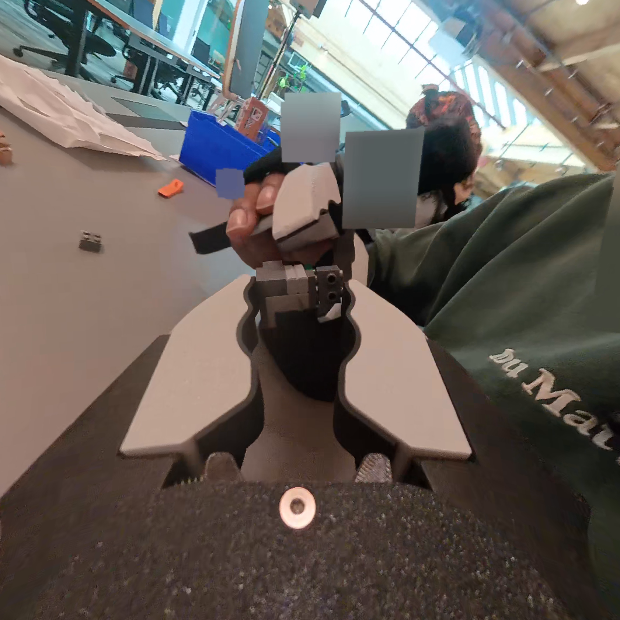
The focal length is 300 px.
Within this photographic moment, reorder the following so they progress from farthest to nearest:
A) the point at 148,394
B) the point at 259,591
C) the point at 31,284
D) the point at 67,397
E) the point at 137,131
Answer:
the point at 137,131, the point at 31,284, the point at 67,397, the point at 148,394, the point at 259,591

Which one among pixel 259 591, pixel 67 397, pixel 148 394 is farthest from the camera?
pixel 67 397

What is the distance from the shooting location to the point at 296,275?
0.426ft

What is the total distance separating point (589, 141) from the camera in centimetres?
456.2

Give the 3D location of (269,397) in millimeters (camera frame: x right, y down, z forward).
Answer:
(-36, 76, 261)

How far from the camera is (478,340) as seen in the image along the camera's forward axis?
239mm

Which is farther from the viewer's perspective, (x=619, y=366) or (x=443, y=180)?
(x=443, y=180)

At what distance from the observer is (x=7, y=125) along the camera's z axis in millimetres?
344

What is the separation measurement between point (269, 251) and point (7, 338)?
0.172 metres

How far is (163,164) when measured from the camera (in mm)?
539

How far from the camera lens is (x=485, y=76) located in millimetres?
4845

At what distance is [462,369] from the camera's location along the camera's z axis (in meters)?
0.084

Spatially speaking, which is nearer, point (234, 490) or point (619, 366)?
point (234, 490)

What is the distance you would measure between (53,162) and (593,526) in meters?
0.549

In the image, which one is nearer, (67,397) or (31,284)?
(67,397)

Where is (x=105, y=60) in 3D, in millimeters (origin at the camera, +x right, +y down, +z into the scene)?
(-2840, -3472, 3964)

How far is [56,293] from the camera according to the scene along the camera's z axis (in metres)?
0.216

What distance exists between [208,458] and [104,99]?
92.8cm

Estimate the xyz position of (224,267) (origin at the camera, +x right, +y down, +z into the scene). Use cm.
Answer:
(-11.3, -5.7, 38.6)

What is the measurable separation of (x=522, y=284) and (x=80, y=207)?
1.402 feet

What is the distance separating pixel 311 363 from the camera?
303 millimetres

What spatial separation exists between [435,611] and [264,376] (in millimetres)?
244

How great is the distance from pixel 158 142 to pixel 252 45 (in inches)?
22.57
